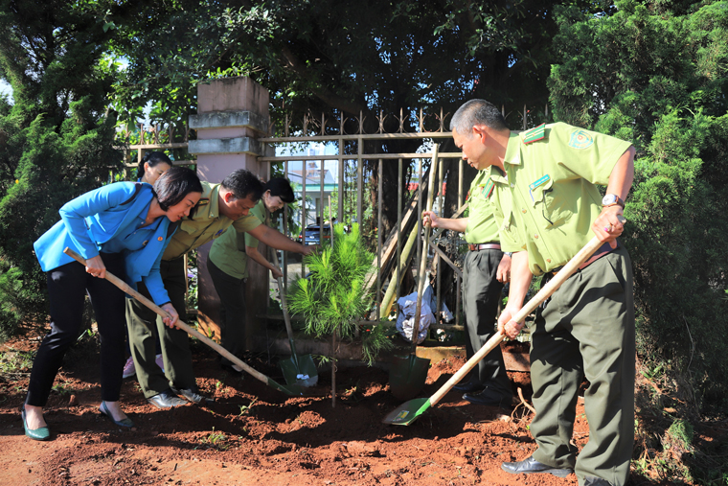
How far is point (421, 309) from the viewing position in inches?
168

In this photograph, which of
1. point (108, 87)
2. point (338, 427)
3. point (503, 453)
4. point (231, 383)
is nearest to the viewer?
point (503, 453)

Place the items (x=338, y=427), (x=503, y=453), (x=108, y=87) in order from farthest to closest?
(x=108, y=87)
(x=338, y=427)
(x=503, y=453)

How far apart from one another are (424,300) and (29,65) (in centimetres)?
428

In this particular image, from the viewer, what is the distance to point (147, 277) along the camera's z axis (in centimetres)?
323

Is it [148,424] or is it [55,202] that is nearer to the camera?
[148,424]

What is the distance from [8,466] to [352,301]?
209 centimetres

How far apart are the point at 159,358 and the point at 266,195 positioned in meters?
1.70

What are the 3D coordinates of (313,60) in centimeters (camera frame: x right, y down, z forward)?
(-70, -255, 660)

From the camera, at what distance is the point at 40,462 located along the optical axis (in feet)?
8.15

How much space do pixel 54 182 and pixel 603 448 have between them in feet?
14.8

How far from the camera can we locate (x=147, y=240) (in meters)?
3.12

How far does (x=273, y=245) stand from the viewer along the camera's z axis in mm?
3848

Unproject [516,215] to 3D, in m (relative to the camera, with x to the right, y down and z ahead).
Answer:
(0.80, -0.15, 2.47)

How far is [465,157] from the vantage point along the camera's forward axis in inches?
105

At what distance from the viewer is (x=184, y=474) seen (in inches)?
93.9

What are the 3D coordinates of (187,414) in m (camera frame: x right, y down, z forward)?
(-1.21, 1.17, 3.22)

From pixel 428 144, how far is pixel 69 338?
189 inches

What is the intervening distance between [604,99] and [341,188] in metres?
2.18

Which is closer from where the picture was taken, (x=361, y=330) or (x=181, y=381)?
(x=181, y=381)

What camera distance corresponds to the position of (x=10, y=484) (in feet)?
7.49

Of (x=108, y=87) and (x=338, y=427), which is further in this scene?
(x=108, y=87)

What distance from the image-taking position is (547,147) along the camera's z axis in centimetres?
227
